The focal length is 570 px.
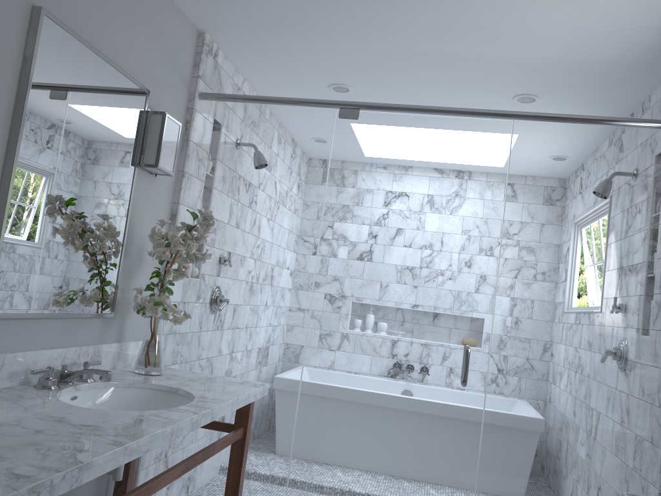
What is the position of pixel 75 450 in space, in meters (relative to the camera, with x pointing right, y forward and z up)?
(-0.57, 1.29, -0.46)

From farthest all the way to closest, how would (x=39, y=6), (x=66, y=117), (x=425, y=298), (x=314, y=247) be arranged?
1. (x=314, y=247)
2. (x=425, y=298)
3. (x=66, y=117)
4. (x=39, y=6)

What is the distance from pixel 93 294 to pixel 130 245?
333mm

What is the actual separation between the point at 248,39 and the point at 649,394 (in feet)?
13.8

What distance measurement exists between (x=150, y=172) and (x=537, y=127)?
18.1 feet

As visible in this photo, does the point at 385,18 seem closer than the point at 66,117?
No

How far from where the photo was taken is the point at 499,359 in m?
6.43

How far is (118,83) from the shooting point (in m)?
2.23

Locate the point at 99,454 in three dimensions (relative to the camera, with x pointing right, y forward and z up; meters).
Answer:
(-0.52, 1.29, -0.46)

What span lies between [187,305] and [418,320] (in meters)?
2.72

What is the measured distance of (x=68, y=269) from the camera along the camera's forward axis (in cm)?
206

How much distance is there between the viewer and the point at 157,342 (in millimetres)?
2422

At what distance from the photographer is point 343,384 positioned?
6397 mm

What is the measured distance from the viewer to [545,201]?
742 cm

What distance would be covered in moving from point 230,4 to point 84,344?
160 centimetres

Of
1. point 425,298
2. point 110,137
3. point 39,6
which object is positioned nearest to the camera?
point 39,6

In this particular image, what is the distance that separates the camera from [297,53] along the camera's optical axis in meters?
3.03

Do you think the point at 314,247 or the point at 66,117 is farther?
the point at 314,247

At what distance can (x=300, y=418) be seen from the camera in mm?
5707

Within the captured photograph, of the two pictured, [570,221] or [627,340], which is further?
[570,221]

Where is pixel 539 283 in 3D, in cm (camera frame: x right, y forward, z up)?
(251, 688, -42)

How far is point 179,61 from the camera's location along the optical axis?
108 inches

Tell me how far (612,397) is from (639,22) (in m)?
3.72
